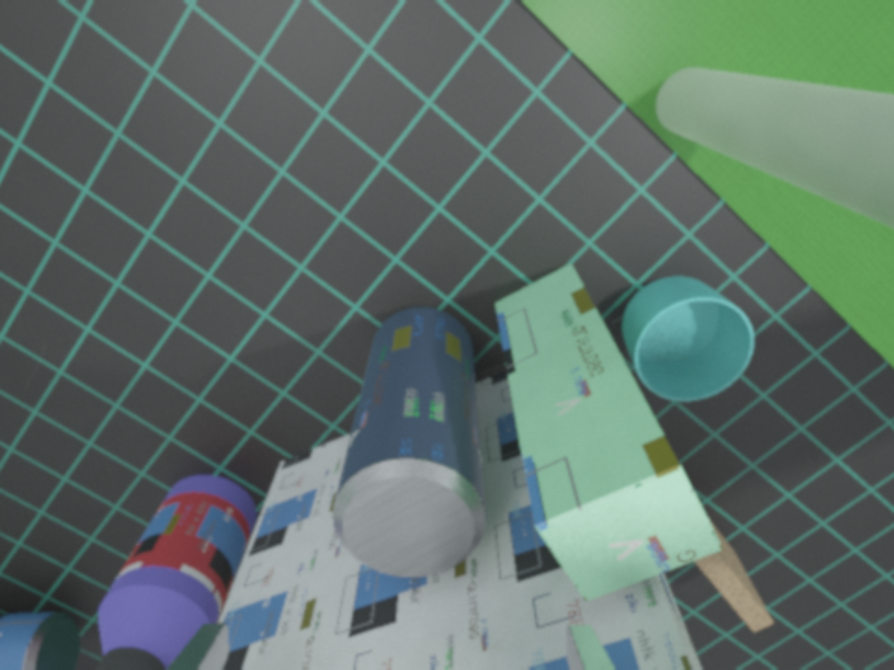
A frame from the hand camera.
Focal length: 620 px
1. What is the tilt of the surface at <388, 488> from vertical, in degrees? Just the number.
89
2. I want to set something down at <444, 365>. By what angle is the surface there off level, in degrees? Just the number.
90
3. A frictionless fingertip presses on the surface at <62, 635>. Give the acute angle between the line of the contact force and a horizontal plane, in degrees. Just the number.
0
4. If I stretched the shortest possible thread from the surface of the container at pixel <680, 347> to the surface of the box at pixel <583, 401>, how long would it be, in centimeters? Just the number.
1.0
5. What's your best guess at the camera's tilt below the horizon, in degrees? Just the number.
64
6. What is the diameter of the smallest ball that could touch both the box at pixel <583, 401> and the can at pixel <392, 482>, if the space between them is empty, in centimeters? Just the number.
2.0
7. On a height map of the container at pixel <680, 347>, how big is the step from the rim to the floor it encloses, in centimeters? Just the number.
3.2
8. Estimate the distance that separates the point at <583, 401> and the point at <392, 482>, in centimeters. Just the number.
7.0
